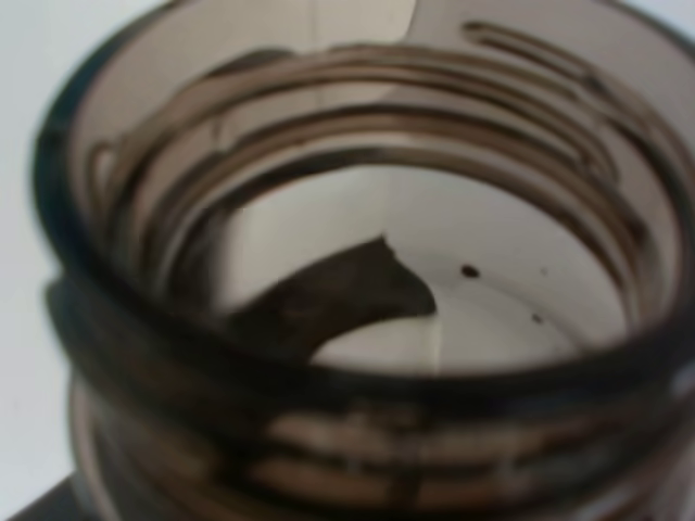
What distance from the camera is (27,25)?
19.9cm

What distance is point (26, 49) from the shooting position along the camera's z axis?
0.202m

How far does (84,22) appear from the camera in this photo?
21.4 cm

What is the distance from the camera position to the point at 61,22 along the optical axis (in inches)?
8.18

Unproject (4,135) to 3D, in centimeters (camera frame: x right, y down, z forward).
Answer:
(-10.8, -4.0, 20.9)

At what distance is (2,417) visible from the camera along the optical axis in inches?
8.68

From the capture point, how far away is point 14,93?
206 mm

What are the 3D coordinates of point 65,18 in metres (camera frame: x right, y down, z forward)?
(-0.089, -0.076, 0.209)

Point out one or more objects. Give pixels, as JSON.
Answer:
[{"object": "smoky grey-brown bottle", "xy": [370, 433]}]

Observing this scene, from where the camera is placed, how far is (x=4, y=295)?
0.226 meters

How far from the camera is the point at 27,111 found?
0.211m
